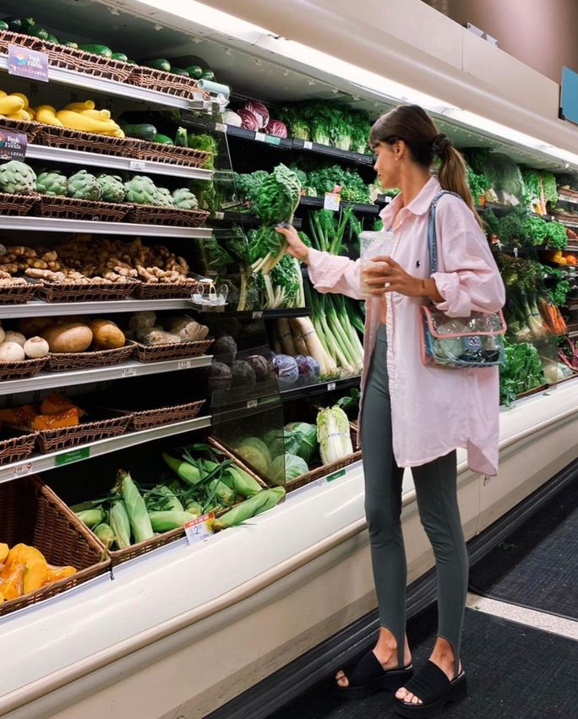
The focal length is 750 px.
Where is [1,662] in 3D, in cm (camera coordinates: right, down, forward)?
(-70, 74, 182)

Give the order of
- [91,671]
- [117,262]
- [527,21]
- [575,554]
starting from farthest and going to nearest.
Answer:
[527,21] > [575,554] > [117,262] > [91,671]

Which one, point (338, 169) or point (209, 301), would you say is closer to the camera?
point (209, 301)

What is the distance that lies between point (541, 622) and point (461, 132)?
276 cm

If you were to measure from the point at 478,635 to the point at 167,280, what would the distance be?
79.7 inches

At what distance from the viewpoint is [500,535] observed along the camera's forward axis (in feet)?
13.7

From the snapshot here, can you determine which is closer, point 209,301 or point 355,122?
point 209,301

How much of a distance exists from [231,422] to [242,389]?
0.14 m

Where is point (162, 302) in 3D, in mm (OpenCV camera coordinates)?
(-440, -197, 2599)

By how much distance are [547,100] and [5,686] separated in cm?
461

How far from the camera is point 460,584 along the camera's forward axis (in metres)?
2.59

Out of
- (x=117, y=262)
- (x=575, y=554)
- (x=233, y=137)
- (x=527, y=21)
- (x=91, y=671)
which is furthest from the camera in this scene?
(x=527, y=21)

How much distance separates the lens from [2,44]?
2.06 metres

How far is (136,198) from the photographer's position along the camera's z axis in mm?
2513

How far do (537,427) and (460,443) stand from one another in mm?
2145

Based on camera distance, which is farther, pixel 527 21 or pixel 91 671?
pixel 527 21

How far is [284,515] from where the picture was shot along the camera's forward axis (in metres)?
2.72

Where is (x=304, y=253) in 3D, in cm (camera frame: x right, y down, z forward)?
(6, -42, 296)

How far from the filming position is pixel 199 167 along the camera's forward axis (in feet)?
8.95

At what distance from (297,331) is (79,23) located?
5.64ft

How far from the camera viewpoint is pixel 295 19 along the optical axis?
252 centimetres

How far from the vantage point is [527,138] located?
461 cm

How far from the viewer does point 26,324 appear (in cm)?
240
